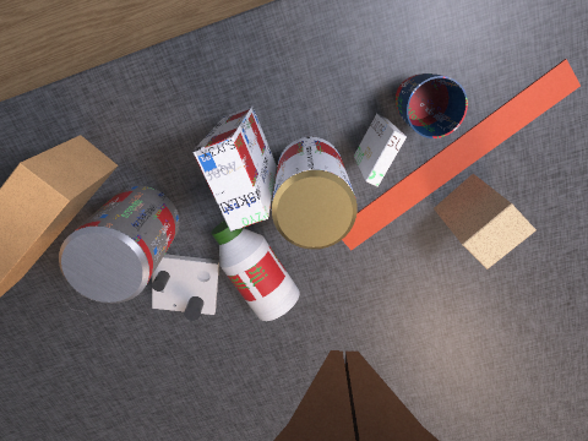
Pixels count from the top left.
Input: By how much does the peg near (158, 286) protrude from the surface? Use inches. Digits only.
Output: 0.8
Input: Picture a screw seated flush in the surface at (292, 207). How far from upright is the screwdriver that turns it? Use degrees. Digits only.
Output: 0
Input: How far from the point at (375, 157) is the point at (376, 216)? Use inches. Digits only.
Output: 4.3
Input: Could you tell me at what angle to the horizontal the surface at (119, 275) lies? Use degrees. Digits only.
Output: 0
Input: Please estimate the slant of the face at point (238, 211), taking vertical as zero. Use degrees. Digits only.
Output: 90
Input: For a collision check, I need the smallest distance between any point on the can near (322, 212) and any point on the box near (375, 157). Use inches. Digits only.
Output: 0.5
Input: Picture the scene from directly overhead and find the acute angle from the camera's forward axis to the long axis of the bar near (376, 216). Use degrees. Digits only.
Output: 49
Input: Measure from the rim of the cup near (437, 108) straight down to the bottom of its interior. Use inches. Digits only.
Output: 2.4
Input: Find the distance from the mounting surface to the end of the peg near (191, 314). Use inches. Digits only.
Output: 0.9
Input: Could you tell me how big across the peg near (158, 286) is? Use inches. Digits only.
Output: 0.5
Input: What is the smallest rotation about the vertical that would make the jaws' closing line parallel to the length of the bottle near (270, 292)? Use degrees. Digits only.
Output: 60
